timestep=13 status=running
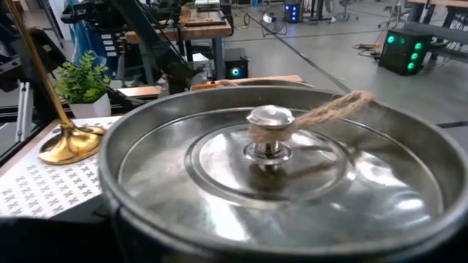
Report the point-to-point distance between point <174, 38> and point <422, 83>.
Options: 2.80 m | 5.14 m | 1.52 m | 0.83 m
2.80 m

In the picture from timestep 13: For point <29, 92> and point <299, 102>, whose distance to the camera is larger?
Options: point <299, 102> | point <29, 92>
point <29, 92>

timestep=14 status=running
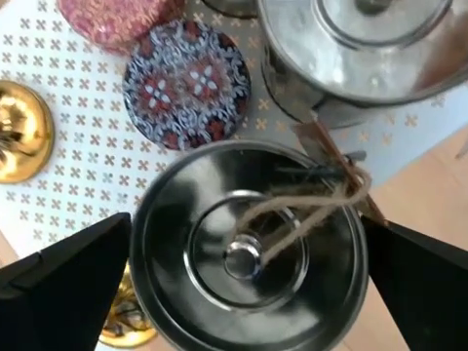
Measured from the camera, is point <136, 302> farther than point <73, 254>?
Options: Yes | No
Yes

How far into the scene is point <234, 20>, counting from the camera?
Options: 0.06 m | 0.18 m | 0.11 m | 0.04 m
0.18 m

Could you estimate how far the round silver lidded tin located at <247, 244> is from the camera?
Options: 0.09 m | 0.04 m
0.09 m

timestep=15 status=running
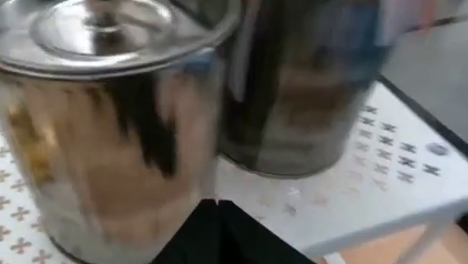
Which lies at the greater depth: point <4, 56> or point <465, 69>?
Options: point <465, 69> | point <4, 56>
point <465, 69>

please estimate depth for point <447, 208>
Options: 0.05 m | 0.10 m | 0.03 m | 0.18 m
0.18 m

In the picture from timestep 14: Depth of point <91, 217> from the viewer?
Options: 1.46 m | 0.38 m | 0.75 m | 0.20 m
0.20 m

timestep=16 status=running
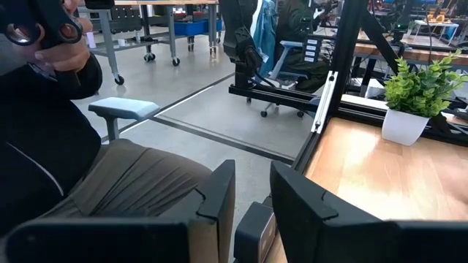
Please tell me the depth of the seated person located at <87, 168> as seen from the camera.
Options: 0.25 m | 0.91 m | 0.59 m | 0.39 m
0.59 m

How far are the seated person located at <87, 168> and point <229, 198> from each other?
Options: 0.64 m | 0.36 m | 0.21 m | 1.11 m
0.64 m

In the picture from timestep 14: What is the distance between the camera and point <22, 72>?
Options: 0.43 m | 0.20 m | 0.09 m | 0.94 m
0.20 m

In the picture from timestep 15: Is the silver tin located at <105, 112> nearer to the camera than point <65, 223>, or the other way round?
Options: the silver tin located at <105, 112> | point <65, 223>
the silver tin located at <105, 112>

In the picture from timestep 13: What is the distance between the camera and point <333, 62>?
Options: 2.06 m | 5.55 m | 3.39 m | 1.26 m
3.39 m

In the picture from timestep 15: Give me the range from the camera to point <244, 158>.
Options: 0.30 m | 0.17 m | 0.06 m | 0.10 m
0.17 m

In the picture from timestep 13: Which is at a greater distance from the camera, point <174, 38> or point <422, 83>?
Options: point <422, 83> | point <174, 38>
point <422, 83>

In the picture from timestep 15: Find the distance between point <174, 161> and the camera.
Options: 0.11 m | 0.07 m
0.11 m

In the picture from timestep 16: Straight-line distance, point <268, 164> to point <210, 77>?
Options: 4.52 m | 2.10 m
2.10 m

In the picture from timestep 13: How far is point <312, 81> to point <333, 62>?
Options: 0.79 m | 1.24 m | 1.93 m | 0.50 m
0.79 m

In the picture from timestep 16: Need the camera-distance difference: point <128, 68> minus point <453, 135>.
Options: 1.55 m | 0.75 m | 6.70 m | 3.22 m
3.22 m

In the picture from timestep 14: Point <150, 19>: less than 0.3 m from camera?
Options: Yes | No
Yes

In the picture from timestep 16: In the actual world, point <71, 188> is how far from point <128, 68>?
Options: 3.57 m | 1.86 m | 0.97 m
3.57 m

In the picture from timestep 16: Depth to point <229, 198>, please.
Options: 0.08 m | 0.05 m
0.08 m

